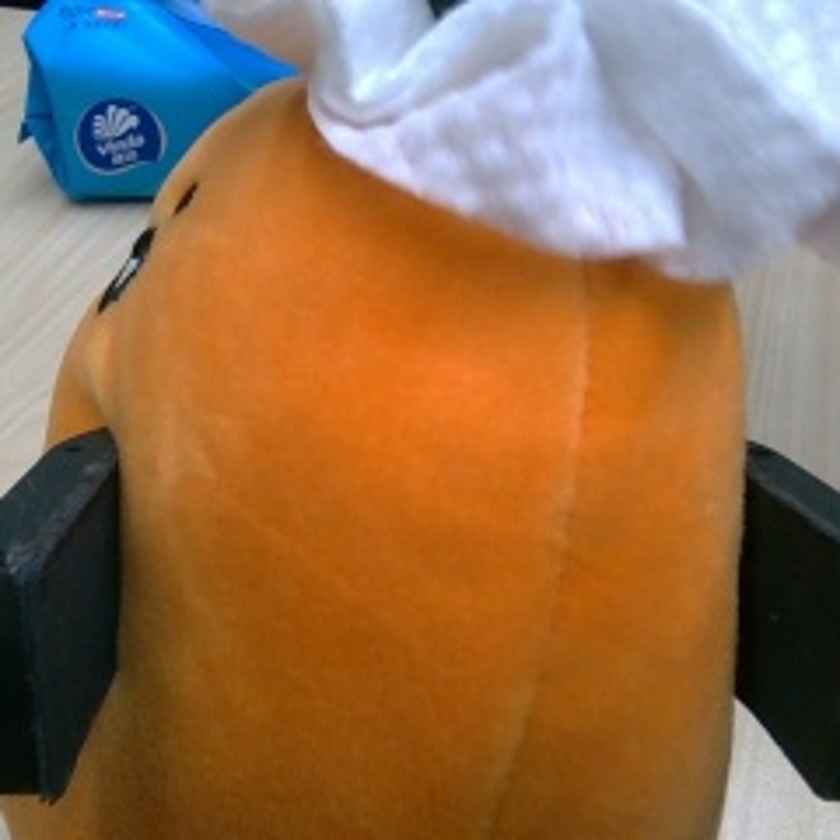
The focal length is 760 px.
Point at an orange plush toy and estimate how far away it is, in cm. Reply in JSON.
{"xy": [414, 400], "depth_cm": 6.5}
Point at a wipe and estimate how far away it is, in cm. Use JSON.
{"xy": [141, 71], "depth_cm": 28.2}
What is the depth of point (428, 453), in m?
0.07
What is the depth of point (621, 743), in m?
0.07
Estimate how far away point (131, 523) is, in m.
0.08
